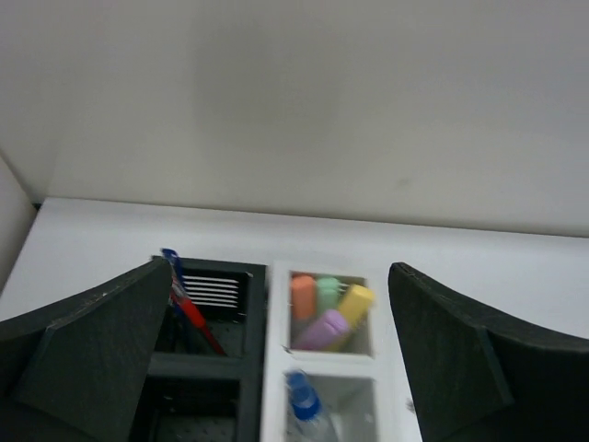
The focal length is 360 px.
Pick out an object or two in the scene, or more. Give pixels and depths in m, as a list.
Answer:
- white organizer (274,350): 0.294 m
- red pen (193,318): 0.326 m
- blue-capped marker (302,401): 0.279 m
- black organizer (207,270): 0.328 m

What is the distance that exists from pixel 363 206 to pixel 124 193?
33.2 centimetres

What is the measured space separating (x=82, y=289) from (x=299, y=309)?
0.903ft

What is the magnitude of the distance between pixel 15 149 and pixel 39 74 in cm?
12.6

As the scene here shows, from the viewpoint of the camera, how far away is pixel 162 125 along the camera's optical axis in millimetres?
392

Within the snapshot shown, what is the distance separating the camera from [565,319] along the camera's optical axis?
19.60 inches

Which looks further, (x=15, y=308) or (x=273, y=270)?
(x=15, y=308)

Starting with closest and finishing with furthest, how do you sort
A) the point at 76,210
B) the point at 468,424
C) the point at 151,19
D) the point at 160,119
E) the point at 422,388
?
the point at 468,424, the point at 422,388, the point at 151,19, the point at 160,119, the point at 76,210

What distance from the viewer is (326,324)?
0.307m

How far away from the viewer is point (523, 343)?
65 millimetres

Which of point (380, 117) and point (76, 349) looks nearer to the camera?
point (76, 349)

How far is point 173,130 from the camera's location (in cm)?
39.8

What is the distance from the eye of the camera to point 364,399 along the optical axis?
30.7 cm

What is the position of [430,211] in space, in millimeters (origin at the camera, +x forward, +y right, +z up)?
(530, 206, 23)

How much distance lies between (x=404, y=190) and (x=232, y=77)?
0.894 ft

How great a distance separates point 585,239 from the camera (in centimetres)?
58.5

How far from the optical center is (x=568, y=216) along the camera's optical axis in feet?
1.813

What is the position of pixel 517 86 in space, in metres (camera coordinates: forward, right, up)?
(0.360, 0.229, 0.142)
